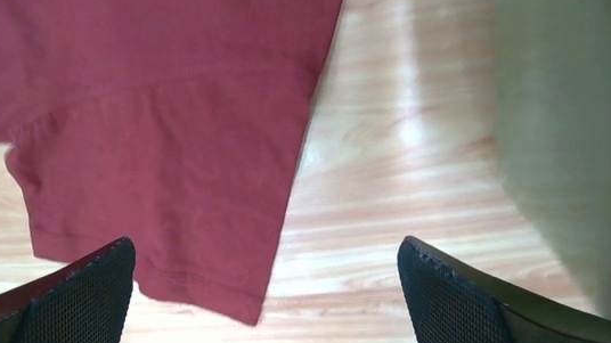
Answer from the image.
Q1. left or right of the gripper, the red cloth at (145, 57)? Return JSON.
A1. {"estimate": "left"}

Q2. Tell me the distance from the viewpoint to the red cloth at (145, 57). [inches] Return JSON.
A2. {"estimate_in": 10.7}

